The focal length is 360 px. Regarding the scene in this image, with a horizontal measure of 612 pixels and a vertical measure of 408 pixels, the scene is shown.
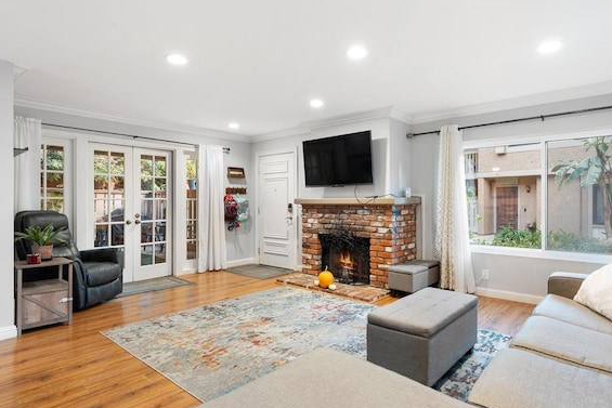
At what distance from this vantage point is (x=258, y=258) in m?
6.74

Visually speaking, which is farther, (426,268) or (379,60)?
(426,268)

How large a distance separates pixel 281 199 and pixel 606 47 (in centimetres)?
469

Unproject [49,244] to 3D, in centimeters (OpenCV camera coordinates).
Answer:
(-258, 41, 373)

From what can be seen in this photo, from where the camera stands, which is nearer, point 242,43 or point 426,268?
point 242,43

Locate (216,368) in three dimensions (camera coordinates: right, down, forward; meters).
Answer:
(-0.63, 1.15, 2.53)

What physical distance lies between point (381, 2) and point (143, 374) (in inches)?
113

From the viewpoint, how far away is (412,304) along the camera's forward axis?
2549mm

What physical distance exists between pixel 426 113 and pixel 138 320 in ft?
13.9

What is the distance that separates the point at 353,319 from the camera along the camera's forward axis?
11.6 ft

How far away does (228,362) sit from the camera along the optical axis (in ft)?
8.62

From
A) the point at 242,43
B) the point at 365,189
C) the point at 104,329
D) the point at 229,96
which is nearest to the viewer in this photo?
the point at 242,43

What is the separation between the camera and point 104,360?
2.70 meters

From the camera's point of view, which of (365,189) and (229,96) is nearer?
(229,96)

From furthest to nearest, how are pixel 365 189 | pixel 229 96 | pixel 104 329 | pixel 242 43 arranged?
pixel 365 189, pixel 229 96, pixel 104 329, pixel 242 43

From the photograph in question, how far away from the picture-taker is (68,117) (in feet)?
15.5

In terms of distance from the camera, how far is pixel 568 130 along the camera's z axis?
3850 millimetres

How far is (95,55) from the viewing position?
3053 millimetres

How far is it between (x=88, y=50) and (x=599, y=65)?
4329 millimetres

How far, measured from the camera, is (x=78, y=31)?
2644 mm

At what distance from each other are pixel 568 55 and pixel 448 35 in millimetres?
1173

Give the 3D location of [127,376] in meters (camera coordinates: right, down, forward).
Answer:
(-1.20, 1.16, 2.46)

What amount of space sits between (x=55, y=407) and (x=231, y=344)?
1.18 meters
